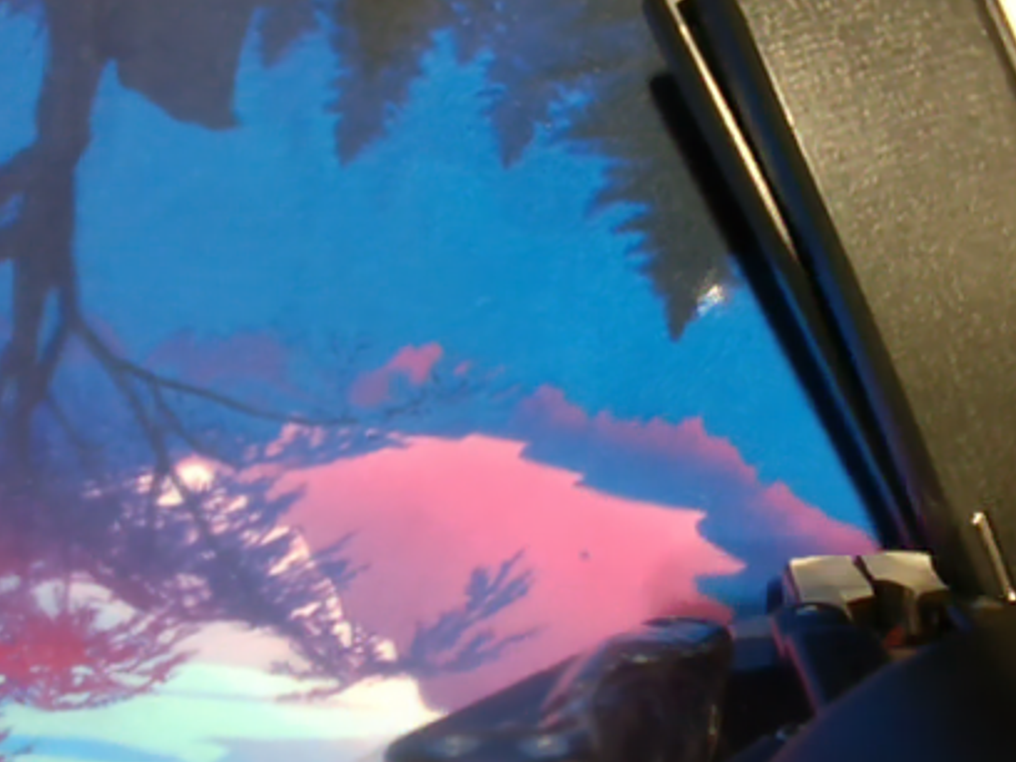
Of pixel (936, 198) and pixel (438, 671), pixel (438, 671) is lower.
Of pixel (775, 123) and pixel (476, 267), pixel (476, 267) is lower.
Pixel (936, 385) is 2.4 in above the table.
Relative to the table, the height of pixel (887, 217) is 2.8 in.
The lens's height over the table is 10.5 in.
